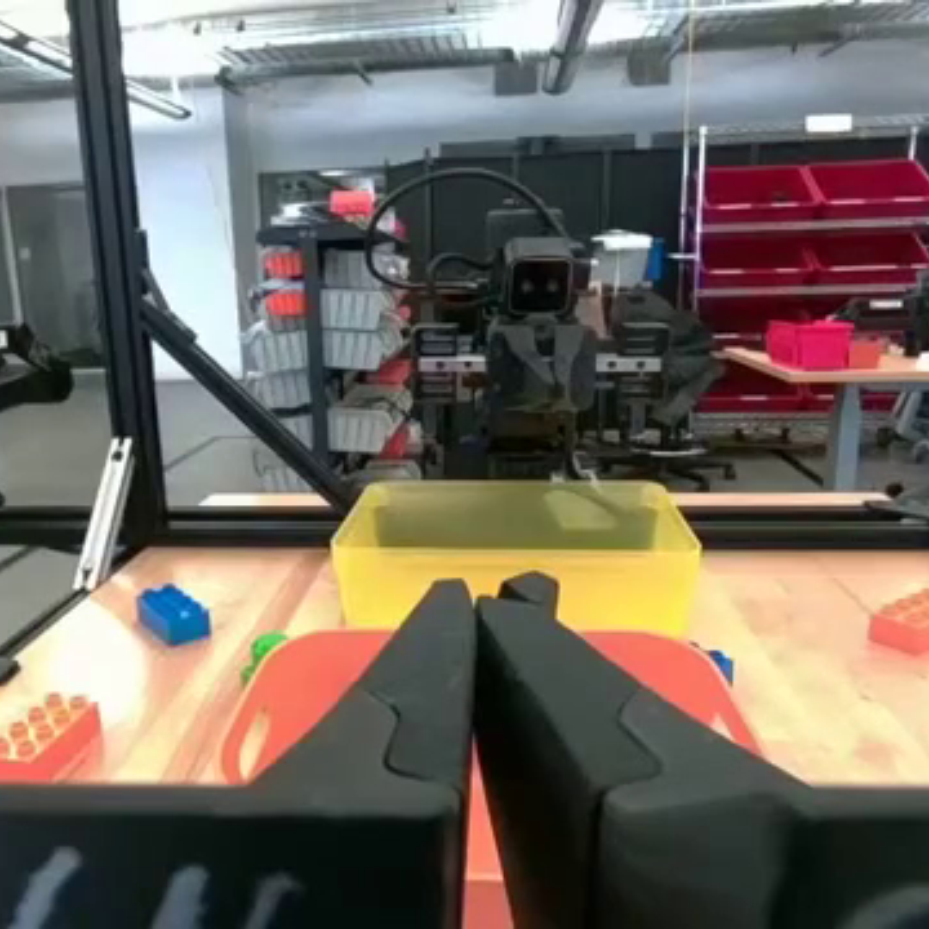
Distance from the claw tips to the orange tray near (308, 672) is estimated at 31.0 centimeters.
